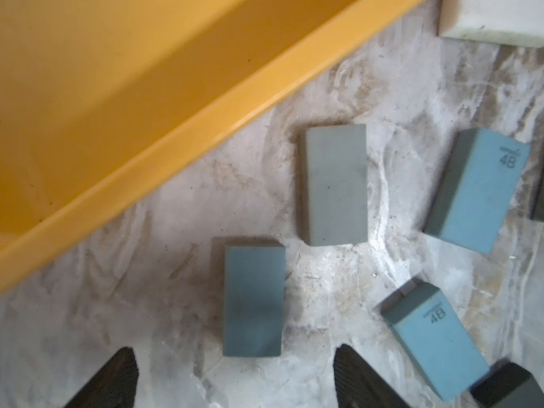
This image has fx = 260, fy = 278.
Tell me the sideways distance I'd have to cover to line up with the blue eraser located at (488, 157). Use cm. The TCP must translate sideways to align with the blue eraser located at (488, 157), by 10.0 cm right.
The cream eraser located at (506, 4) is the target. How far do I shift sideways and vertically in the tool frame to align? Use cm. The sideways and vertical offset from the gripper's axis to the cream eraser located at (506, 4) is 10.1 cm right and 10.8 cm up.
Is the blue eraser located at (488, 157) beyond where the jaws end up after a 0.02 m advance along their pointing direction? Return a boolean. True
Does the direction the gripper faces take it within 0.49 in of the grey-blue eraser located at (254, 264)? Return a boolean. False
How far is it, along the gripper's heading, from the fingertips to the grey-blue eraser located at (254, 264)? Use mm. In the pointing direction, the distance still to close between the jaws and the grey-blue eraser located at (254, 264) is 23 mm.
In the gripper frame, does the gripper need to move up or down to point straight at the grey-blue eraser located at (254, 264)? For pointing at the grey-blue eraser located at (254, 264), the required vertical shift in the gripper frame is up.
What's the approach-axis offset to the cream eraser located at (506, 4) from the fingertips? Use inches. In the gripper's forward direction, the gap from the tips to the cream eraser located at (506, 4) measures 2.3 in.
